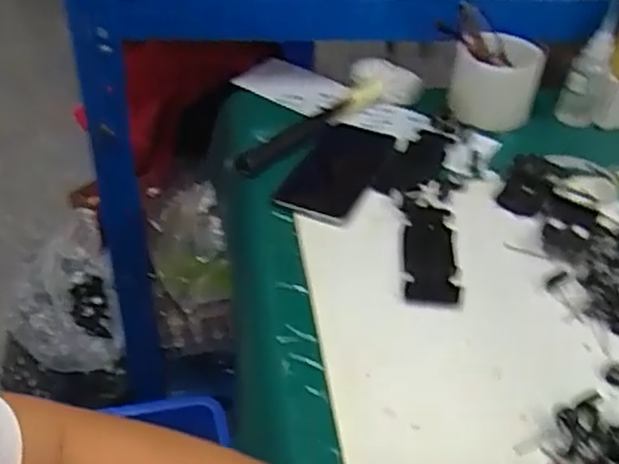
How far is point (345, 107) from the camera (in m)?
0.721
